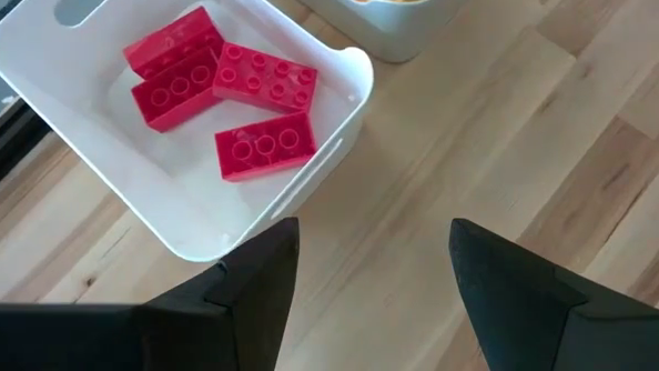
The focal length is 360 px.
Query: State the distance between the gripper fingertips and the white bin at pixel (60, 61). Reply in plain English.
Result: The gap from the gripper tips to the white bin at pixel (60, 61) is around 271 mm.
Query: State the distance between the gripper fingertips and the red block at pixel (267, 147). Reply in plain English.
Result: The gap from the gripper tips to the red block at pixel (267, 147) is around 156 mm.
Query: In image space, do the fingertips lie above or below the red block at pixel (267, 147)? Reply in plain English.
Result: The fingertips appear below the red block at pixel (267, 147) in the frame.
